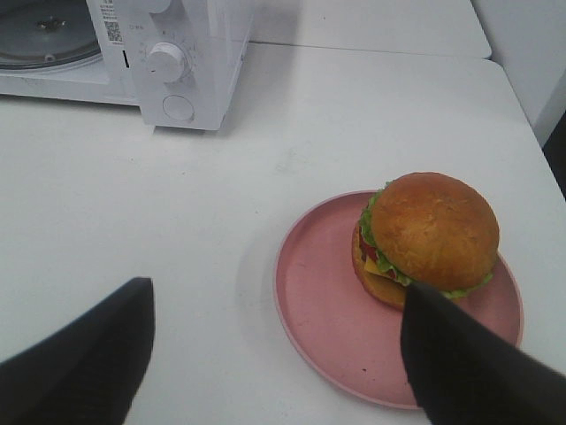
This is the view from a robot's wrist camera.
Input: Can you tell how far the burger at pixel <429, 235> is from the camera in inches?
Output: 13.0 inches
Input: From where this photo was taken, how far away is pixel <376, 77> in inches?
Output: 25.3 inches
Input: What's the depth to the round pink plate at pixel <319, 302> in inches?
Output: 15.2 inches
